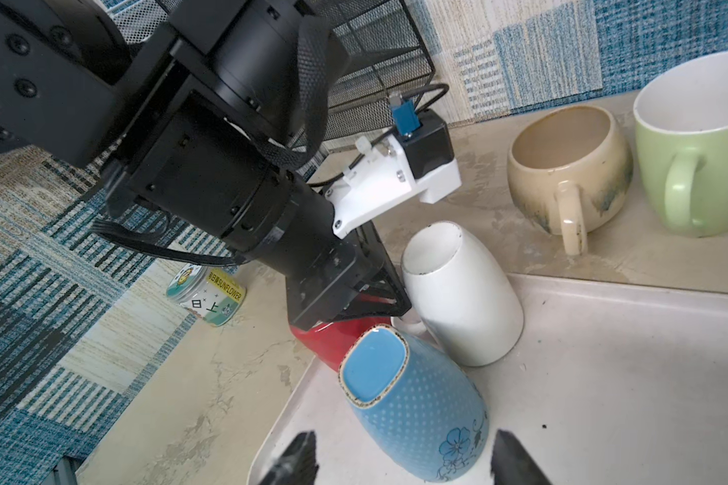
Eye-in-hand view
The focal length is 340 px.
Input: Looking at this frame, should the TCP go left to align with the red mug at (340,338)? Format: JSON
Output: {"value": true}
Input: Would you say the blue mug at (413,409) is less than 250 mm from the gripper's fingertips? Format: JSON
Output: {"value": true}
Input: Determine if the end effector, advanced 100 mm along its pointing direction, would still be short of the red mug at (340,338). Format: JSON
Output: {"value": true}
